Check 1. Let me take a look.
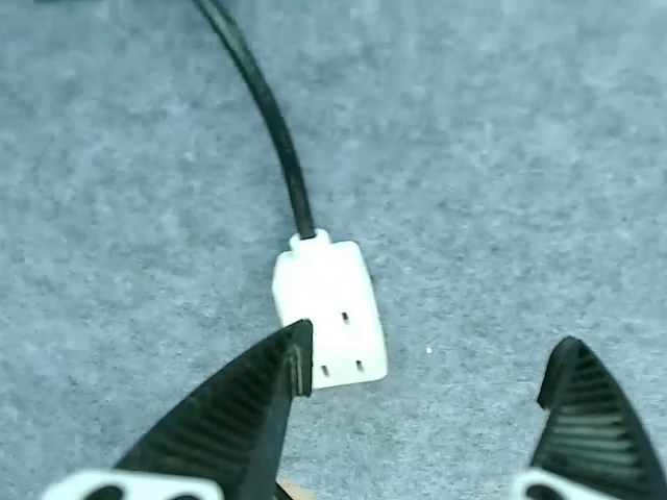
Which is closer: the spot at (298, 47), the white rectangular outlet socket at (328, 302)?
the spot at (298, 47)
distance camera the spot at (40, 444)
208 mm
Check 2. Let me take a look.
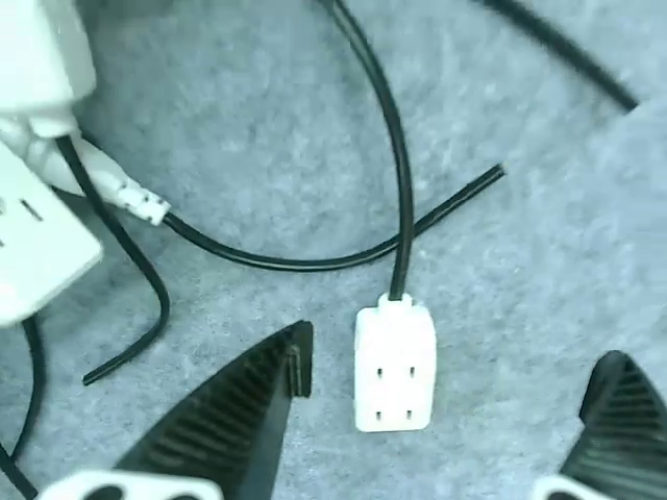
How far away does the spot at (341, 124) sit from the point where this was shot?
145 mm
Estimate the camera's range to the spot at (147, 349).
185 mm
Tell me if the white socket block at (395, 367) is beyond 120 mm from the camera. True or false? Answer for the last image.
true
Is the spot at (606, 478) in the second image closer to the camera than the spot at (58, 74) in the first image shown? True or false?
true
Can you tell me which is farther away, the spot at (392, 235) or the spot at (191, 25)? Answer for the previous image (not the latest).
the spot at (392, 235)
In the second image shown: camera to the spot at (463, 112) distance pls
145 mm
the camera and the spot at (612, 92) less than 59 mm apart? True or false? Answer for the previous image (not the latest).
false
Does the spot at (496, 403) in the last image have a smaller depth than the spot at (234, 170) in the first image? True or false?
false
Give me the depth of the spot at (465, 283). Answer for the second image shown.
172 mm
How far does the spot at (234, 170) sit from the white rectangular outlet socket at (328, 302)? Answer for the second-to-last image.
57 mm
